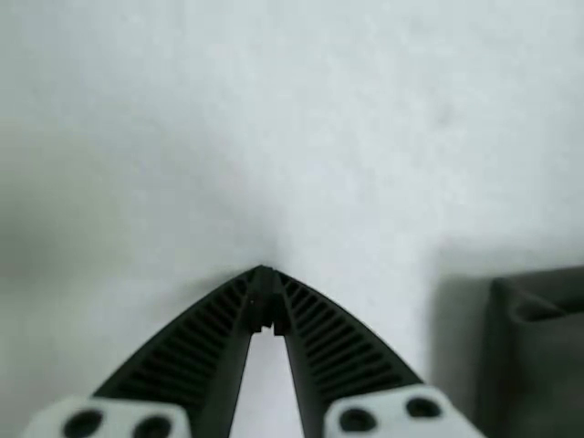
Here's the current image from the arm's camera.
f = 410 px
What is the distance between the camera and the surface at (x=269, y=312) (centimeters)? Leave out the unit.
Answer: 12.0
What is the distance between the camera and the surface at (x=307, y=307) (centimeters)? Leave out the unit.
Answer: 10.9
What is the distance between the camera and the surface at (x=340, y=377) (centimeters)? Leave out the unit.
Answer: 8.6
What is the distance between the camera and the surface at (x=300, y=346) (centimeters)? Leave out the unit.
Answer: 9.5
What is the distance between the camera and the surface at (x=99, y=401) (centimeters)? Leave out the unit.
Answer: 7.4
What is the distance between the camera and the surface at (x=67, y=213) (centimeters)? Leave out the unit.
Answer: 12.5
